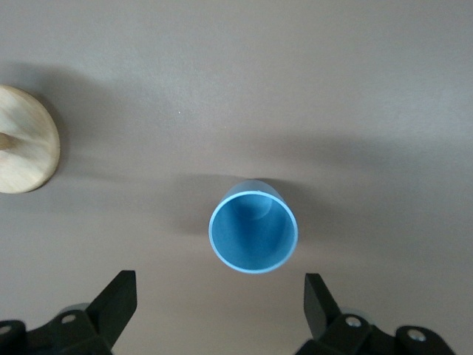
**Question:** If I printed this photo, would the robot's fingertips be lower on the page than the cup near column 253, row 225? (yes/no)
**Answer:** Yes

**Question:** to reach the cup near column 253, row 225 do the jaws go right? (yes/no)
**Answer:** Yes

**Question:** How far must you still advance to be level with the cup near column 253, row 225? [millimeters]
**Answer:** 192 millimeters

